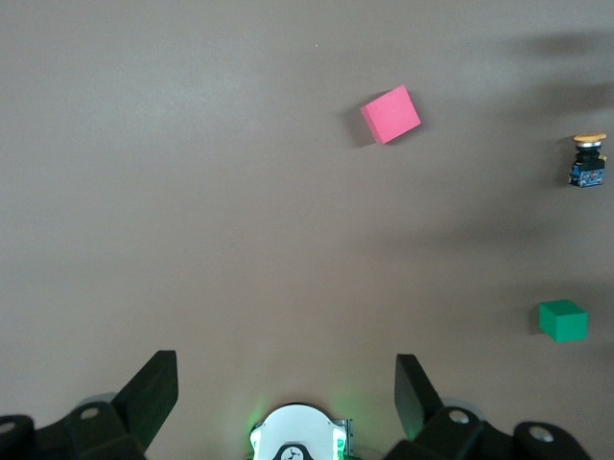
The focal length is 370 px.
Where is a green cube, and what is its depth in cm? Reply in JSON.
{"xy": [563, 321], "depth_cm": 60.5}
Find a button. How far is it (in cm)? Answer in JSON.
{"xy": [587, 161], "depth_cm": 56.0}
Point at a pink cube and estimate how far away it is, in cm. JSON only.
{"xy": [390, 114], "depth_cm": 51.7}
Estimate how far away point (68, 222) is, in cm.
63.2
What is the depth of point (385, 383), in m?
0.702
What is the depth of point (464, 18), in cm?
53.6
